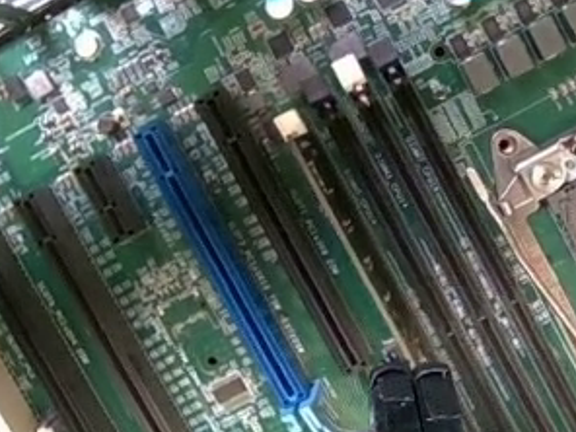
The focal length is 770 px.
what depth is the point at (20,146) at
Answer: That's 233 mm.
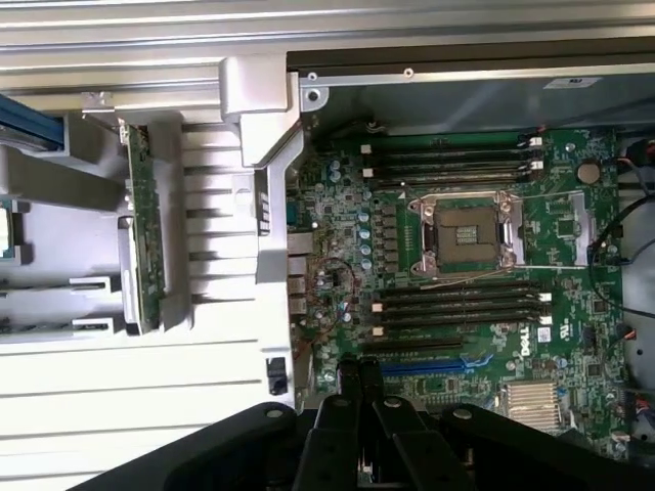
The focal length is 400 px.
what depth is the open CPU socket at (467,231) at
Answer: That's 358 mm.
